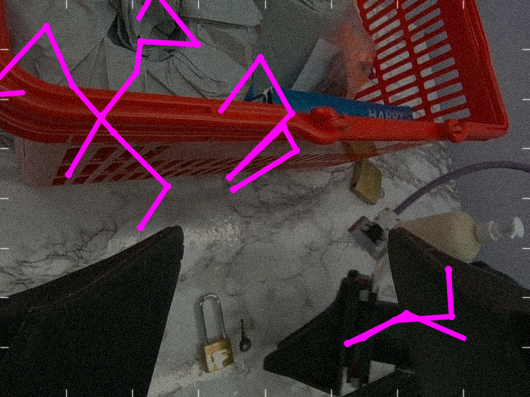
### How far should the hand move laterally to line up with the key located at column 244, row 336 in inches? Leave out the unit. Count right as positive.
-2.1

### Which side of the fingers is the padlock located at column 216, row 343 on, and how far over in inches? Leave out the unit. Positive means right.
-3.1

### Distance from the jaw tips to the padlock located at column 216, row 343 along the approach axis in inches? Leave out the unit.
1.3

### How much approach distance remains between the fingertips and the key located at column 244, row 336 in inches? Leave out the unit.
1.9

